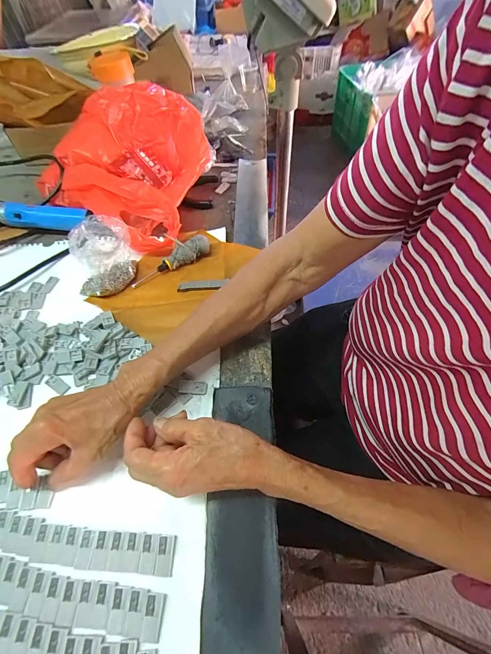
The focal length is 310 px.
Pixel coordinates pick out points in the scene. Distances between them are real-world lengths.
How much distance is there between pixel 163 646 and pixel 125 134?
2.241ft

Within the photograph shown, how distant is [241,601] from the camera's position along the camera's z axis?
0.694 ft

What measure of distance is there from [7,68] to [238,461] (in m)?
0.89

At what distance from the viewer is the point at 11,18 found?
1411mm

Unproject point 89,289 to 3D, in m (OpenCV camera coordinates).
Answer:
(-0.210, -0.049, 0.416)

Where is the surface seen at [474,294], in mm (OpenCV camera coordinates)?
(151, -21, 200)

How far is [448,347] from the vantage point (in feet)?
0.71

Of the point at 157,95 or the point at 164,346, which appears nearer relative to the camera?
the point at 164,346

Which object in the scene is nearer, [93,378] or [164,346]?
[164,346]

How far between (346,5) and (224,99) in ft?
6.72

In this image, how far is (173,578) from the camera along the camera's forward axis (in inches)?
9.06

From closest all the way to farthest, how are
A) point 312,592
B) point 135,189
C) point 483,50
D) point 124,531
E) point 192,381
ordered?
1. point 483,50
2. point 124,531
3. point 192,381
4. point 135,189
5. point 312,592

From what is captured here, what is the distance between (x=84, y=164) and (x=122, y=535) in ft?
1.81

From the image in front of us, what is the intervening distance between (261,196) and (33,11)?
72.34 inches

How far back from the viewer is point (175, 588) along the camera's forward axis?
226 mm

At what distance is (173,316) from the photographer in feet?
1.19

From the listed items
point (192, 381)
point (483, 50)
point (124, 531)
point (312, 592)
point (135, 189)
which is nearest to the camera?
point (483, 50)

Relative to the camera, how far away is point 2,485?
0.28 meters

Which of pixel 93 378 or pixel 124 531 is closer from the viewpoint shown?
pixel 124 531

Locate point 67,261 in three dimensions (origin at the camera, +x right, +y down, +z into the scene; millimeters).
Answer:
(-268, -97, 466)

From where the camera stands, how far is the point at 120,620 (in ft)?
0.71

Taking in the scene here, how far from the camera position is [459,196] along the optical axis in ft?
0.62

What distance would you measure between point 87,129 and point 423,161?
0.56 m
